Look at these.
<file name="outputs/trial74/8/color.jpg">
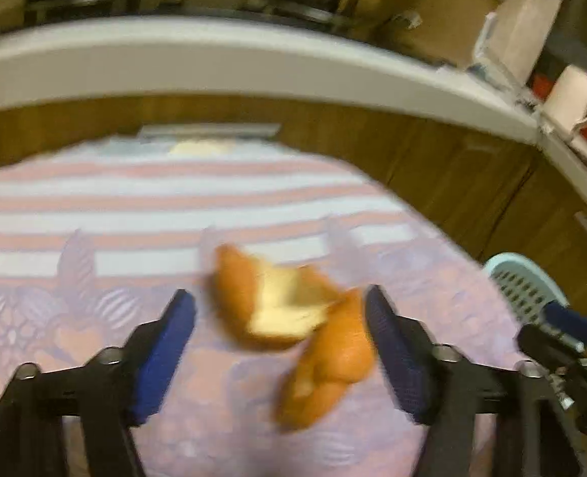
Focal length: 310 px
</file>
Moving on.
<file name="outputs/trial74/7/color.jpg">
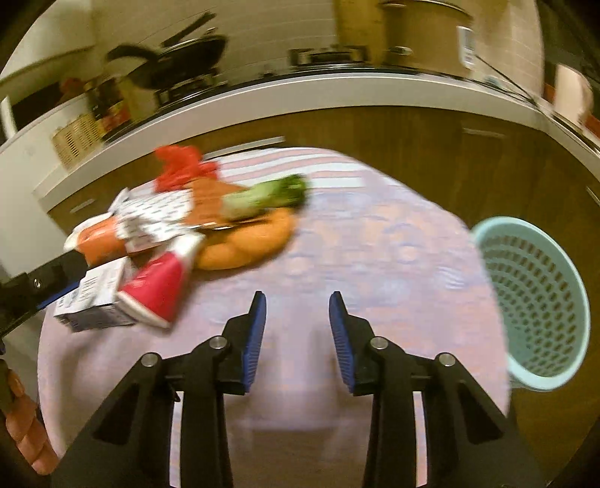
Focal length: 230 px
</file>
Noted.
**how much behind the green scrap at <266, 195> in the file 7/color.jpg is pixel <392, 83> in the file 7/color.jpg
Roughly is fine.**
9 cm

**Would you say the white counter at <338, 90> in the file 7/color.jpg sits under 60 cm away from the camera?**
Yes

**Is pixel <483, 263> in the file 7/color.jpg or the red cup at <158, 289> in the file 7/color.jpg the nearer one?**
The red cup at <158, 289> in the file 7/color.jpg

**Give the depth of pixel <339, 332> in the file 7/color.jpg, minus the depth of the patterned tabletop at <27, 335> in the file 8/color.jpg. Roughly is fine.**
-4 cm

